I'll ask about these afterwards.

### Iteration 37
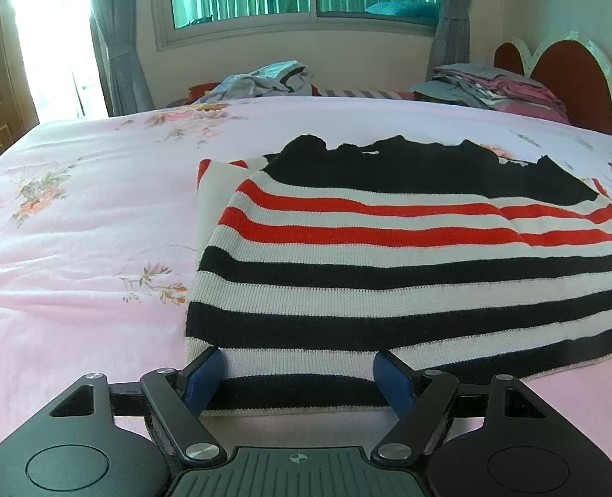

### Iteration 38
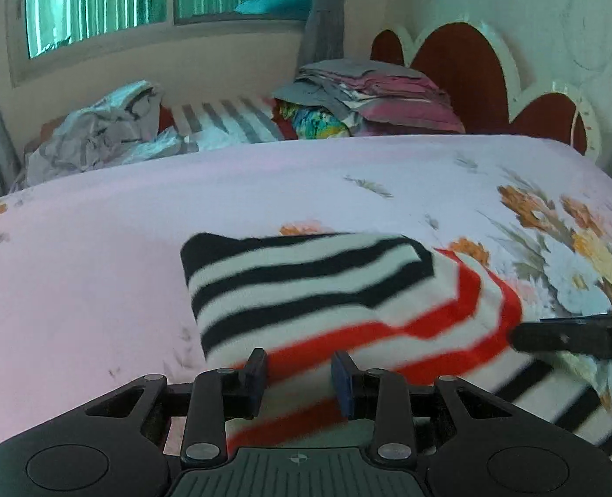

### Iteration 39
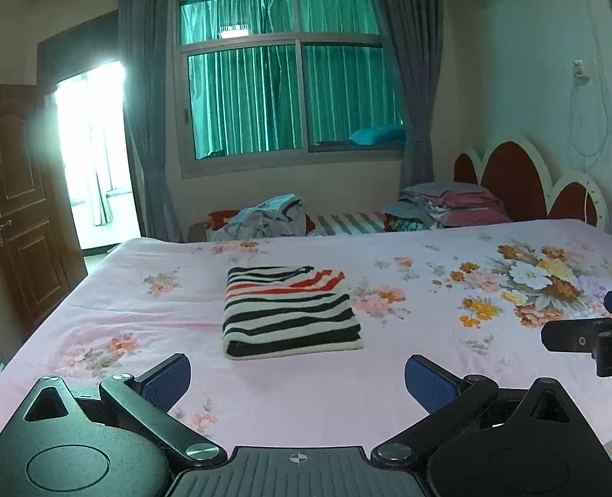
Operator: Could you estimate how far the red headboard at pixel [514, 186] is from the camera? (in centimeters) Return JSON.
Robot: {"estimate_cm": 165.9}
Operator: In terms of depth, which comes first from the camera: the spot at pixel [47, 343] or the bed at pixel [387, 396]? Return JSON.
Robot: {"estimate": "bed at pixel [387, 396]"}
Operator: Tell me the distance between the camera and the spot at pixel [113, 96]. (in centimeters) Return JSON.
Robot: {"estimate_cm": 306.5}
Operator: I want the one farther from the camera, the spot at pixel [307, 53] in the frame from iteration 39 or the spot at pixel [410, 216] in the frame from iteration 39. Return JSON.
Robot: {"estimate": "spot at pixel [307, 53] in the frame from iteration 39"}
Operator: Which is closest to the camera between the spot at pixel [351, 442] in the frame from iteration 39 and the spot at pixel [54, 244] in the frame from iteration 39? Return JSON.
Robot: {"estimate": "spot at pixel [351, 442] in the frame from iteration 39"}
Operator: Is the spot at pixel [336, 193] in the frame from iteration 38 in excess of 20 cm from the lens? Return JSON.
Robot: {"estimate": true}
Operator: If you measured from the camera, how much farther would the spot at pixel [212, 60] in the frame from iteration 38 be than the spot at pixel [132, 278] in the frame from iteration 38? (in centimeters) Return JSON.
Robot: {"estimate_cm": 121.5}
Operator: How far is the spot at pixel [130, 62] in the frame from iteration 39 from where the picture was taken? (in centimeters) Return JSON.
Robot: {"estimate_cm": 169.0}
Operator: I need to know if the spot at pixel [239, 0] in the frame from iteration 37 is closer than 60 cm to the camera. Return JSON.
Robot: {"estimate": false}
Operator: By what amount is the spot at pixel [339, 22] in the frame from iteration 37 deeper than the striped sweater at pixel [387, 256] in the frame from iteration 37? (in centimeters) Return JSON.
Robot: {"estimate_cm": 133.7}
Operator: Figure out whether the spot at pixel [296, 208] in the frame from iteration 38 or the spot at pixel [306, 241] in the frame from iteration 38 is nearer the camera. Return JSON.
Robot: {"estimate": "spot at pixel [306, 241] in the frame from iteration 38"}
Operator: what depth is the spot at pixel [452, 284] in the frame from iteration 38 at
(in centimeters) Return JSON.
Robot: {"estimate_cm": 21.8}
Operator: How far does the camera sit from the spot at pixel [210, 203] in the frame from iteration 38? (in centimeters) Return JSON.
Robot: {"estimate_cm": 34.4}
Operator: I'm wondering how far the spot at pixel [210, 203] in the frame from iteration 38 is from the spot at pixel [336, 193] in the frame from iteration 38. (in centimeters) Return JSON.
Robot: {"estimate_cm": 14.4}
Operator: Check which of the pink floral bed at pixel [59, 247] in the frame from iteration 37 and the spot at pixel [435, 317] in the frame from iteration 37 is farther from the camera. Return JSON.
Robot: {"estimate": "pink floral bed at pixel [59, 247] in the frame from iteration 37"}
